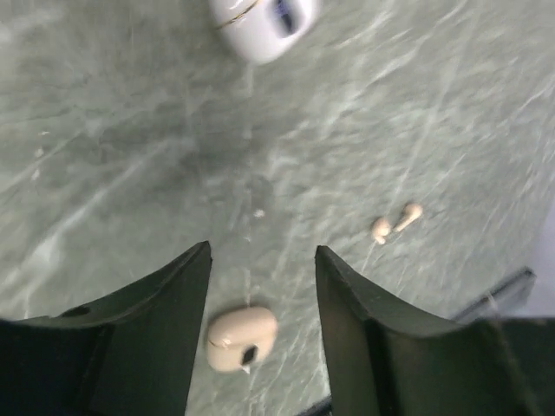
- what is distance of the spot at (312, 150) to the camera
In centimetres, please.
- 23.4 centimetres
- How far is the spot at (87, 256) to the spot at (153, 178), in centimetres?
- 5.3 centimetres
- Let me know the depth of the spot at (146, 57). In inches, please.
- 6.2 inches
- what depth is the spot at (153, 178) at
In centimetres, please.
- 18.0 centimetres
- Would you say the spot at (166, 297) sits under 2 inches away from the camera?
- no
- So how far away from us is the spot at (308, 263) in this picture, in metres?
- 0.277 metres
